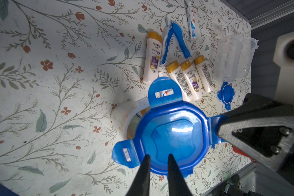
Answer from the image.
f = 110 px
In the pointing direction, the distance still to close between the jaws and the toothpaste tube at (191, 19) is 35.1 centimeters.
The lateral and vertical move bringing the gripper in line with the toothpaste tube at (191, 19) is 10.9 centimeters right and 13.3 centimeters up.
